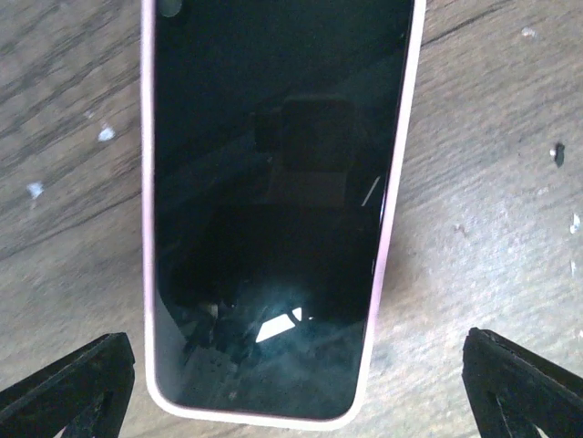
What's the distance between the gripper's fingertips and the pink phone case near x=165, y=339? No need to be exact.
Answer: Approximately 2 inches.
